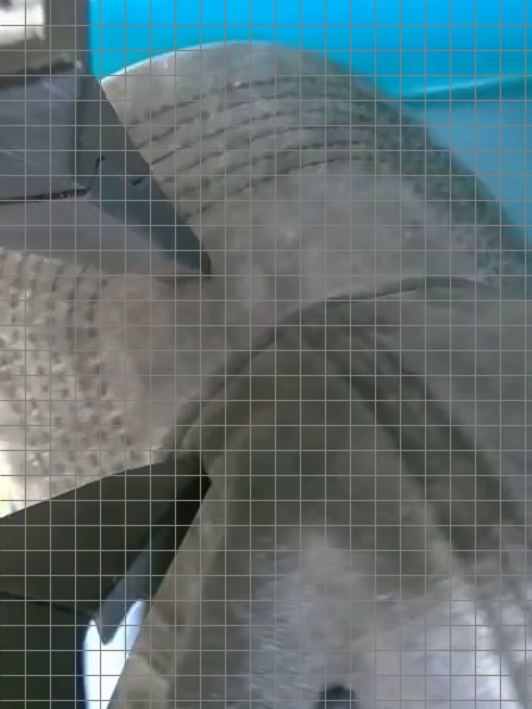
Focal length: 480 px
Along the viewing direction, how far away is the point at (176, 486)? 9.3 centimetres
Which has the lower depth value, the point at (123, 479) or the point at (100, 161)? the point at (100, 161)
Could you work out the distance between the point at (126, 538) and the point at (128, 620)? 1.2 centimetres
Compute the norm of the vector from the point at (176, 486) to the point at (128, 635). 2.8 centimetres
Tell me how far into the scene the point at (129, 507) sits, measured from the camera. 8.6 centimetres
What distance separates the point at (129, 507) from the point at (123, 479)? 1.3 centimetres
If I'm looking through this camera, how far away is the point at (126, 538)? 7.7 centimetres
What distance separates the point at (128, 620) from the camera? 6.9 centimetres
